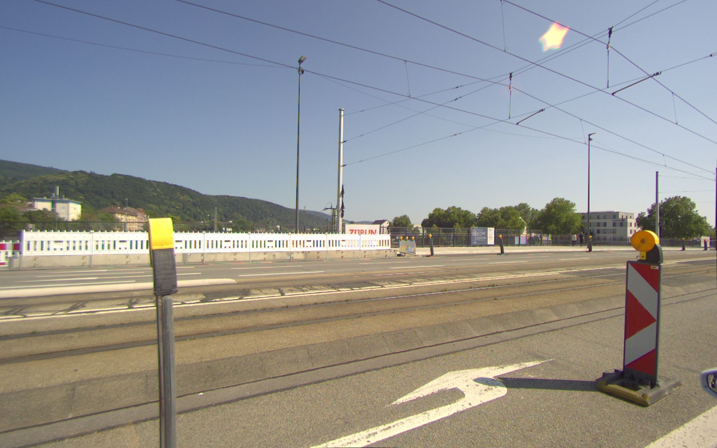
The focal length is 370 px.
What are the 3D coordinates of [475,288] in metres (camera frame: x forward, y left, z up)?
(7.93, -2.47, -1.28)

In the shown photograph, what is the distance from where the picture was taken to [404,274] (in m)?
10.3

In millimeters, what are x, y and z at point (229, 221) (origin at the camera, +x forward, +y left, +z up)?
(26165, 9350, 375)

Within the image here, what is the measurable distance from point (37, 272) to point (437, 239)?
30.1 m

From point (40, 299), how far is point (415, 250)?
78.2 feet

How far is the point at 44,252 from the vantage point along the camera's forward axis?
14485 millimetres

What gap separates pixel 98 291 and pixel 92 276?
481 cm

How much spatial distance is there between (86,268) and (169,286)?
8055 mm

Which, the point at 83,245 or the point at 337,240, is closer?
the point at 83,245

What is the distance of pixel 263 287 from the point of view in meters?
7.81

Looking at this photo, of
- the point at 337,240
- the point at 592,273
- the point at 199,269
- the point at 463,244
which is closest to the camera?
the point at 592,273

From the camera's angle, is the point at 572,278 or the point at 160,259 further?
the point at 160,259

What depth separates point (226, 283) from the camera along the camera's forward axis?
8347 millimetres

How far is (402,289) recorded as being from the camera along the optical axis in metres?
7.74

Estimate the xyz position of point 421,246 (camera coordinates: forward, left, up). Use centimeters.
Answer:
(3184, -522, -162)

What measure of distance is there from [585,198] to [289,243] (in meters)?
36.1

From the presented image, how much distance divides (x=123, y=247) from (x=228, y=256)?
4.37m

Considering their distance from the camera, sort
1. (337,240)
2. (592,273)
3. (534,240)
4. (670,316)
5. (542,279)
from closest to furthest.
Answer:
(670,316)
(542,279)
(592,273)
(337,240)
(534,240)

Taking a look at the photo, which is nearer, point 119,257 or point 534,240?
point 119,257

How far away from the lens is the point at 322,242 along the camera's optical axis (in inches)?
818

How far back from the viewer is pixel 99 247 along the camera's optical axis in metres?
15.5

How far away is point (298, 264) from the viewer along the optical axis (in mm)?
15335

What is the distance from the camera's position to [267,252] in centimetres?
1914
